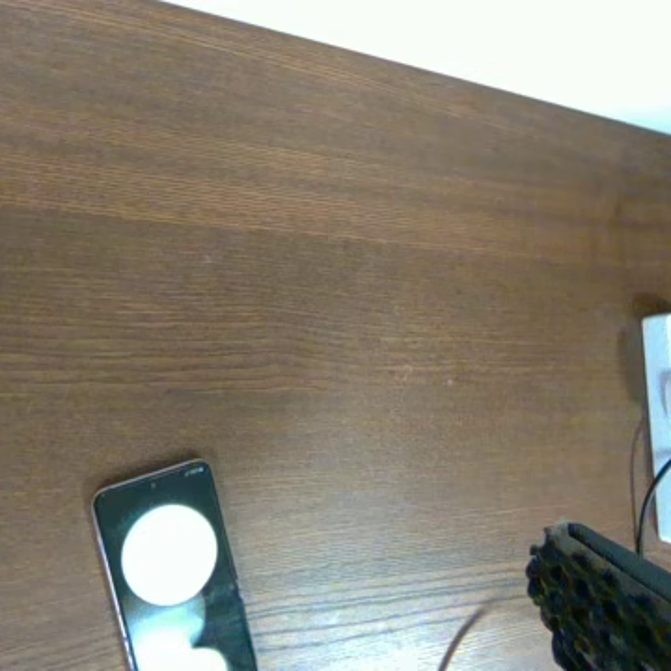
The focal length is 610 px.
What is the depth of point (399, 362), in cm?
44.0
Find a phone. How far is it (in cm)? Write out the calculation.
Location: (159, 519)
Edge pixels: (111, 591), (231, 562)
Apparent size = √((231 − 111)² + (591 − 562)²) = 123 px
Real size ≈ 7.0 cm
Distance from the camera = focal length × real size / apparent size = 610 × 7.0 / 123 = 34.7 cm
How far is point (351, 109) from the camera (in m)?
0.445
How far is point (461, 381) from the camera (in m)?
0.462
